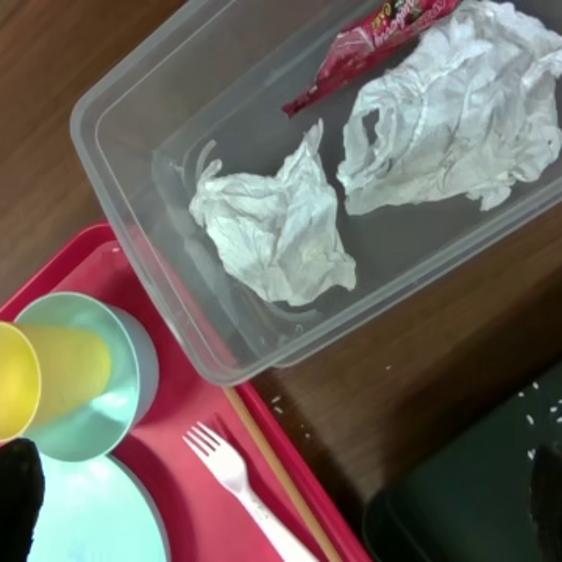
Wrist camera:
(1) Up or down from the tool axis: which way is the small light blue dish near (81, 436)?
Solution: down
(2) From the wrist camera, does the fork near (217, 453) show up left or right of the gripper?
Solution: left
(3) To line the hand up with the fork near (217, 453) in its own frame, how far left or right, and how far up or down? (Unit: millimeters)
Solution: 48 left, 190 down
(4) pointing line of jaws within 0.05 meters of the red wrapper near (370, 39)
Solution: nope
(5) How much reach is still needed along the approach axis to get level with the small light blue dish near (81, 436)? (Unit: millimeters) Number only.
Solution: 219
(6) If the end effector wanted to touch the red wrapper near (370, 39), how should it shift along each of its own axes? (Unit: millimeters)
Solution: 53 right, 77 up, 280 forward
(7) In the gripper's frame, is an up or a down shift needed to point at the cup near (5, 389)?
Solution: down
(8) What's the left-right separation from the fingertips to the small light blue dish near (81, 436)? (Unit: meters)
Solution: 0.15 left
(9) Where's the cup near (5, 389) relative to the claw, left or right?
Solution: left
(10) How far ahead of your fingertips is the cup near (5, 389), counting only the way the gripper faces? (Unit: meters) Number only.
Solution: 0.21
